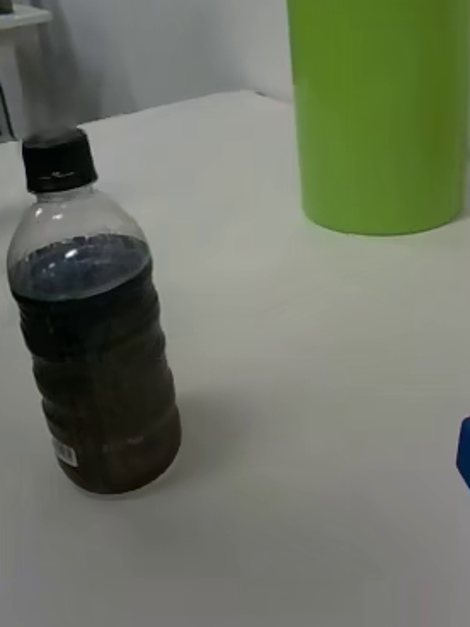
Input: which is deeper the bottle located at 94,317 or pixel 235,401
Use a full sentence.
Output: Ranking the bottle located at 94,317 and pixel 235,401 by depth, the farther comes out as pixel 235,401.
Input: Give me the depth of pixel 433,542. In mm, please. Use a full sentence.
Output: The z-distance from the camera to pixel 433,542 is 315mm.
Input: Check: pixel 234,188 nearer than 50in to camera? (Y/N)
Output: Y
